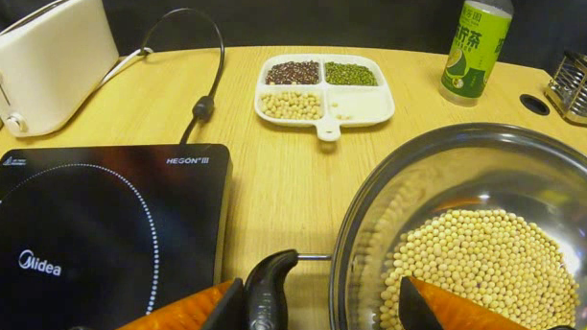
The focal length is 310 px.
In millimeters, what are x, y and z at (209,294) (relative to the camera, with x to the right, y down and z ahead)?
(-41, 68, 128)

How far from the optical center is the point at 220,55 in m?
0.403

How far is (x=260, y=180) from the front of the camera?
27.0 centimetres

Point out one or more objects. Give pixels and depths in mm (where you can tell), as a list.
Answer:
- toaster (46, 61)
- beans (482, 263): 188 mm
- cooktop (75, 244): 163 mm

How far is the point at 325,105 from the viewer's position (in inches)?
12.57

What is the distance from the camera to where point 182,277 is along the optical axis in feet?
0.512

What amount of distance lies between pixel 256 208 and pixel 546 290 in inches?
9.96

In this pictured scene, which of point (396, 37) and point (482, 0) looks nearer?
point (482, 0)

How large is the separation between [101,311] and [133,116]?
26.5 cm

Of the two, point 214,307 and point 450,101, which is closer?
point 214,307

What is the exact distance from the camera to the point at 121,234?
172mm

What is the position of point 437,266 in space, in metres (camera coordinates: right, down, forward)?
(0.101, 0.083, 0.191)

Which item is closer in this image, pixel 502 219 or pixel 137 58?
pixel 502 219

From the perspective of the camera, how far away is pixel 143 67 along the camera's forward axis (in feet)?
1.371

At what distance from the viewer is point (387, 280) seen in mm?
185

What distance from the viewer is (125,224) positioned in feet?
0.581

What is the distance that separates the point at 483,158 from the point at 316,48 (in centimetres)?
33.9

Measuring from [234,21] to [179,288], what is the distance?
48.3cm
